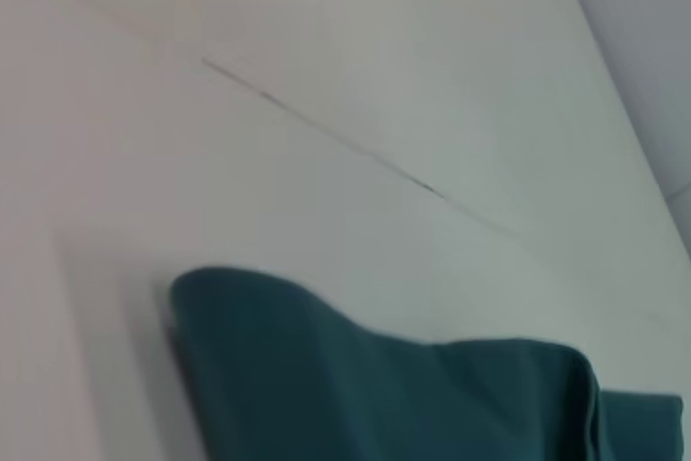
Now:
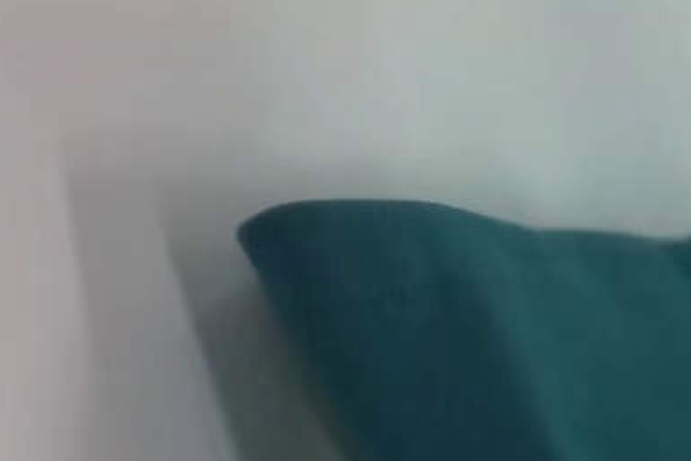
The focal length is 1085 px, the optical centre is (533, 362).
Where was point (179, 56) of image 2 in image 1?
[43, 385]
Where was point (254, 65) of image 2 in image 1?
[101, 391]
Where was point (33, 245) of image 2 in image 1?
out of view
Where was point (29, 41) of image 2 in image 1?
out of view
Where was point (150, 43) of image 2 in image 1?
[22, 376]
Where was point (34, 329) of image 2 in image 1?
out of view
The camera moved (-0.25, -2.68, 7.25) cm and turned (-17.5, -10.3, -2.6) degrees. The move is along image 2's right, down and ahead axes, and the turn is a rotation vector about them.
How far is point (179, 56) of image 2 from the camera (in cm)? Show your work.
In image 1: (43, 385)
Lens distortion: small
With the camera's turn undone = (43, 385) rotated by (17.5, 10.3, 2.6) degrees = (255, 36)
Parallax in x = 255 - 179 = 76 px
Pixels from centre = 255 - 533 = -278 px
Depth = (focal length × move right - pixels from centre × move ahead) / parallax = (1085 × (-0.25) - (-278) × 7.25) / 76 = (-271.25 - (-2015.5)) / 76 = 1744.25 / 76 = 23.0 cm
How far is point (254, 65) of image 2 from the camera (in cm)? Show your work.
In image 1: (101, 391)
Lens distortion: small
With the camera's turn undone = (101, 391) rotated by (17.5, 10.3, 2.6) degrees = (309, 43)
Parallax in x = 309 - 254 = 55 px
Pixels from centre = 309 - 533 = -224 px
Depth = (focal length × move right - pixels from centre × move ahead) / parallax = (1085 × (-0.25) - (-224) × 7.25) / 55 = (-271.25 - (-1624)) / 55 = 1352.75 / 55 = 24.6 cm
